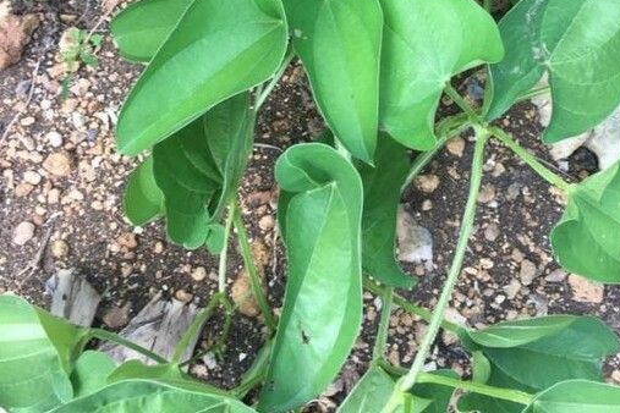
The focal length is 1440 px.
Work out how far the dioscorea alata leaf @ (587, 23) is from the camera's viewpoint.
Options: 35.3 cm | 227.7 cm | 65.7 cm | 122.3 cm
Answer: 65.7 cm
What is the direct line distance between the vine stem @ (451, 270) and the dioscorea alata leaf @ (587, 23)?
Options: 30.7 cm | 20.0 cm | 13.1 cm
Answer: 13.1 cm
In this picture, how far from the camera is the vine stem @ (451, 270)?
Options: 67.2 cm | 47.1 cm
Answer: 67.2 cm
